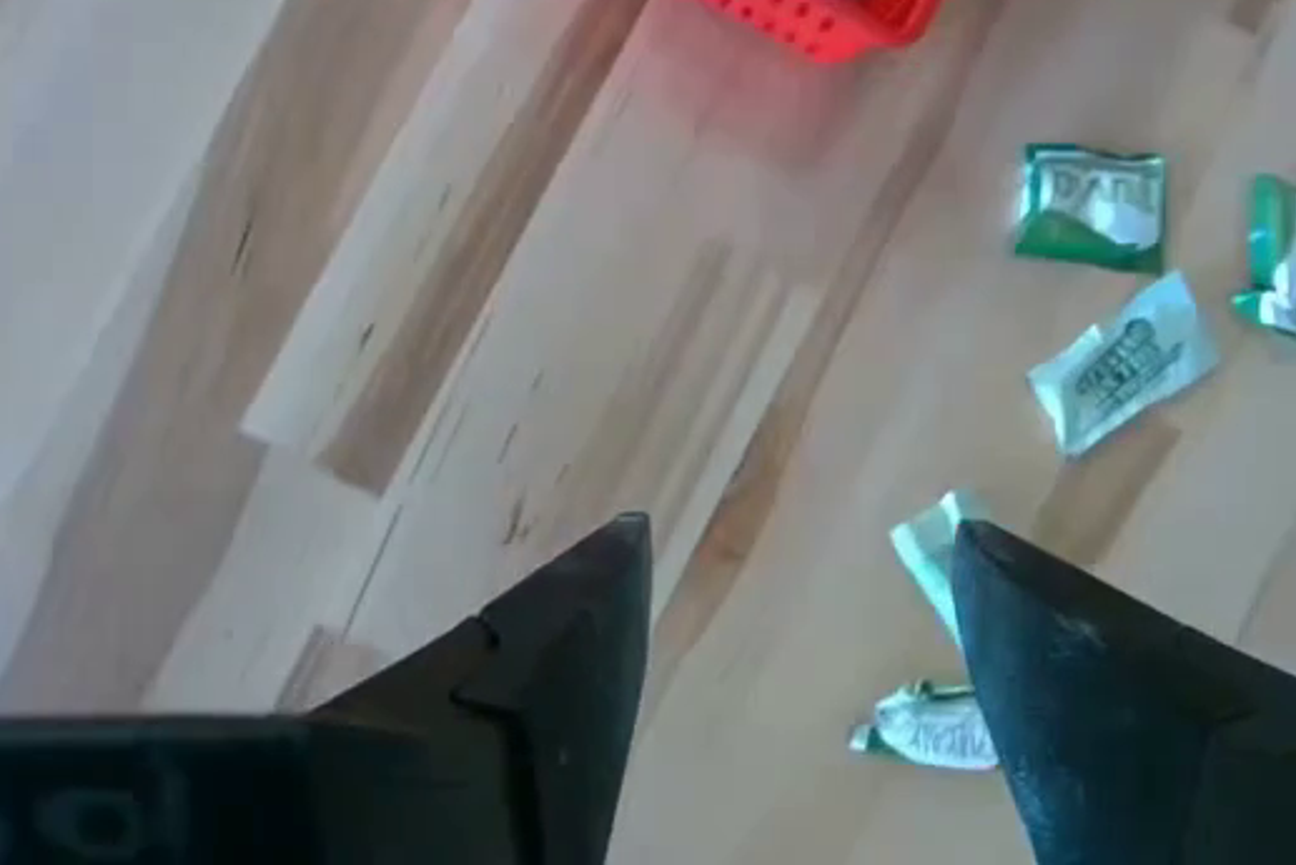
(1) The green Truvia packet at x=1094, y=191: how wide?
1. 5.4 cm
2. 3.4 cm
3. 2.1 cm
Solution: 2.
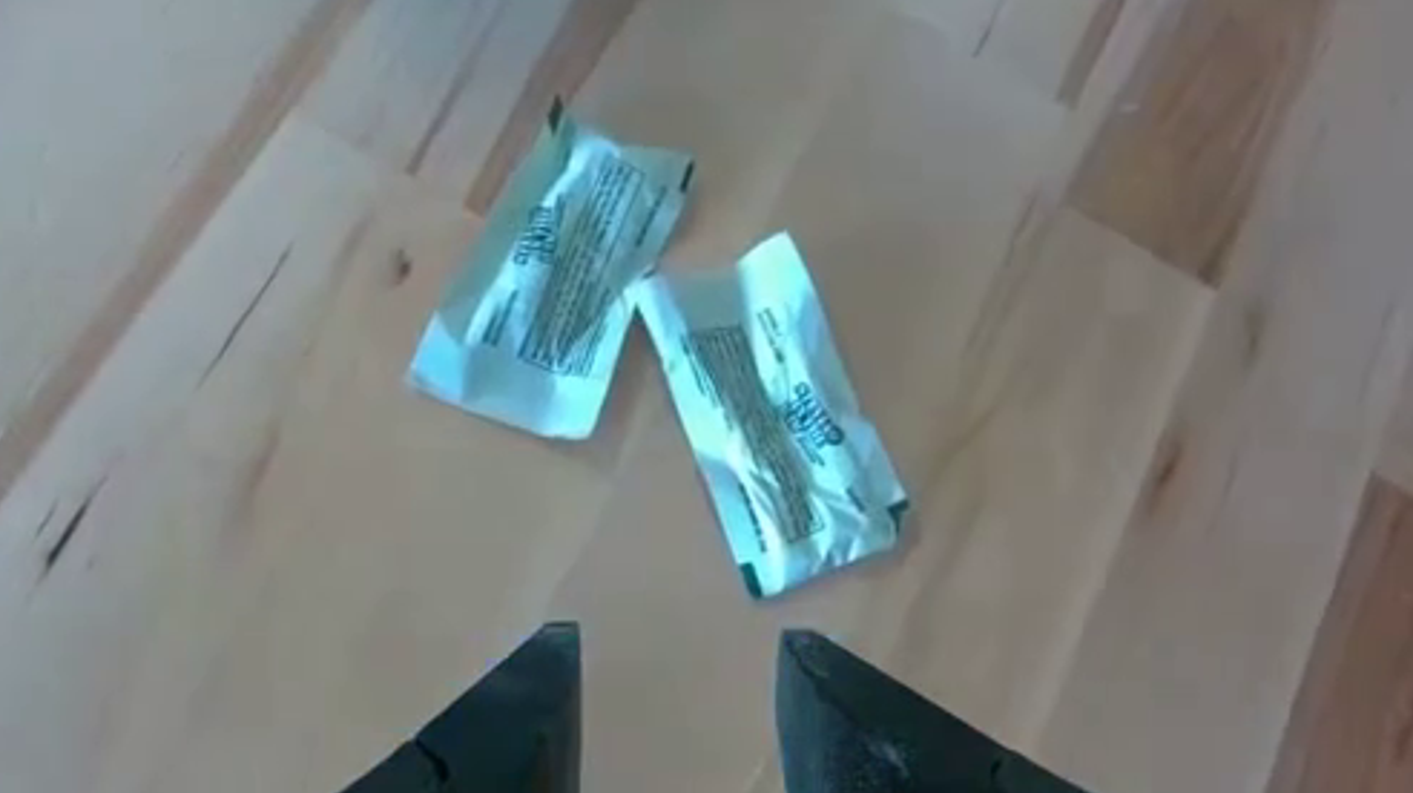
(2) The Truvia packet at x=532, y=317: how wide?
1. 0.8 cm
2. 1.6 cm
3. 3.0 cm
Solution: 3.
